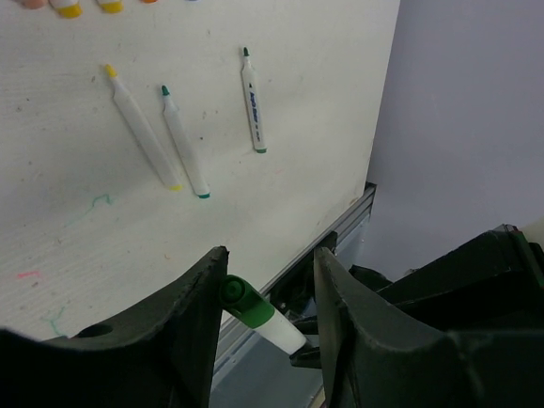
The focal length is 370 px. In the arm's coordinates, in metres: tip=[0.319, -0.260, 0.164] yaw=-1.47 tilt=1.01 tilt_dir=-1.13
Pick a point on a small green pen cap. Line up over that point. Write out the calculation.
Small green pen cap: at (242, 300)
Going straight down, the gripper lands at: (64, 149)
Offset right in the image: about -0.026 m, ignoring height (the point only appears right of the landing spot because of the viewpoint)
Offset up in the image: about -0.003 m
Image right, in the arm's axes = (cos(yaw), sin(yaw)) = (cos(-1.47), sin(-1.47)) = (0.101, -0.995)
Image up, in the arm's axes = (-sin(yaw), cos(yaw)) = (0.995, 0.101)
Move = offset right * image right + offset up * image up = -0.026 * (0.101, -0.995) + (-0.003) * (0.995, 0.101) = (-0.006, 0.026) m
Goal = tip + move = (0.319, -0.260) + (-0.006, 0.026) = (0.313, -0.234) m
Length of the move = sqrt((-0.006)^2 + 0.026^2) = 0.027 m
Already lined up (within 0.02 m)? 0.027 >= 0.02, so no
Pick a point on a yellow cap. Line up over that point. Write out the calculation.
Yellow cap: at (73, 10)
Going straight down, the gripper lands at: (64, 149)
Offset right in the image: about 0.024 m
Offset up in the image: about 0.075 m
Image right, in the arm's axes = (cos(yaw), sin(yaw)) = (cos(-1.47), sin(-1.47)) = (0.101, -0.995)
Image up, in the arm's axes = (-sin(yaw), cos(yaw)) = (0.995, 0.101)
Move = offset right * image right + offset up * image up = 0.024 * (0.101, -0.995) + 0.075 * (0.995, 0.101) = (0.077, -0.016) m
Goal = tip + move = (0.319, -0.260) + (0.077, -0.016) = (0.396, -0.276) m
Length of the move = sqrt(0.077^2 + (-0.016)^2) = 0.079 m
Already lined up (within 0.02 m)? 0.079 >= 0.02, so no
